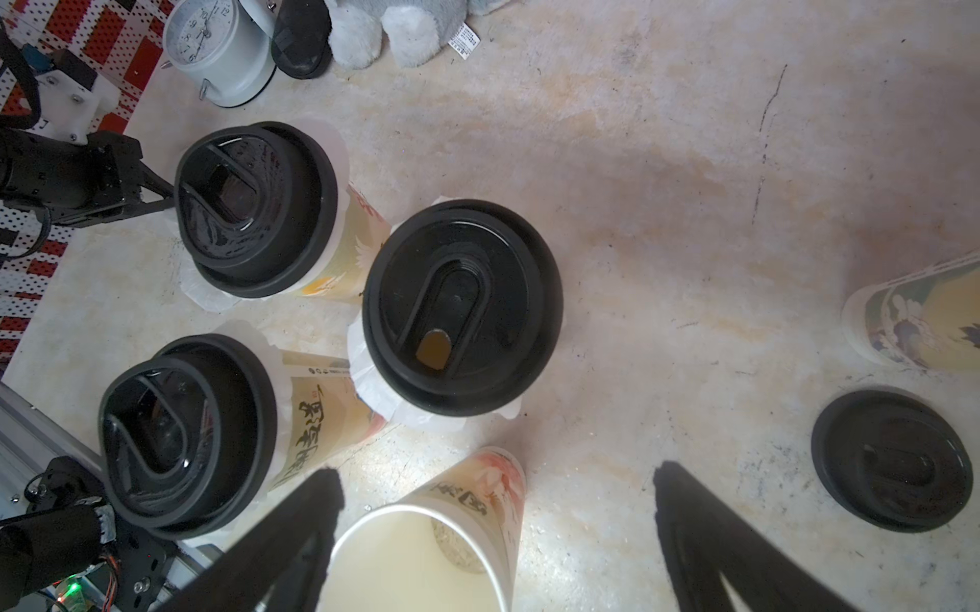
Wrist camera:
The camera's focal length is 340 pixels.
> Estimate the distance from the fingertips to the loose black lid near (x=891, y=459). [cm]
approximately 31.9 cm
